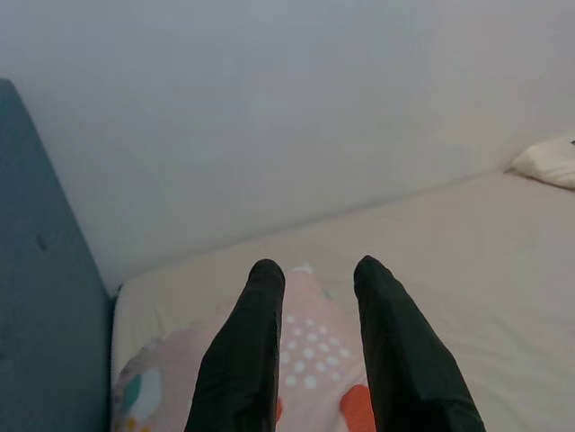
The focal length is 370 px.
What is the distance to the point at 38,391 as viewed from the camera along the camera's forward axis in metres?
0.381

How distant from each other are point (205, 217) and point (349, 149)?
0.404 m

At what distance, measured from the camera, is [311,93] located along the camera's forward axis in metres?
0.855

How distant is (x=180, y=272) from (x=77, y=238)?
22.3cm

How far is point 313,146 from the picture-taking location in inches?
35.57

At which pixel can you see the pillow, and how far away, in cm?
(314, 360), 44.8 cm

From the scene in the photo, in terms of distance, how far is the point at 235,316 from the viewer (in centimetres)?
7.7

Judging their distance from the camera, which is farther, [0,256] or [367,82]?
[367,82]

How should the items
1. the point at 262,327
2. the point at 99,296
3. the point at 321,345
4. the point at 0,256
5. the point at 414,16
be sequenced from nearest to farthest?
the point at 262,327 → the point at 0,256 → the point at 321,345 → the point at 99,296 → the point at 414,16

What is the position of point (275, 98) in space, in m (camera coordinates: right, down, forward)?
(-0.033, -0.262, 0.828)

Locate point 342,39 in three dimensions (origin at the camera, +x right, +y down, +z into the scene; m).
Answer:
(0.120, -0.402, 0.836)

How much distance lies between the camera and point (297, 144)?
0.886 meters

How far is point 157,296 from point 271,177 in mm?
372

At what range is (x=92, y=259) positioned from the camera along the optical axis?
2.517 ft

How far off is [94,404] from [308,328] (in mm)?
331

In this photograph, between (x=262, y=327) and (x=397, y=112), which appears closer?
(x=262, y=327)

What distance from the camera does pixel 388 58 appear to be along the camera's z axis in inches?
35.17

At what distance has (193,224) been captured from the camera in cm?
86.0
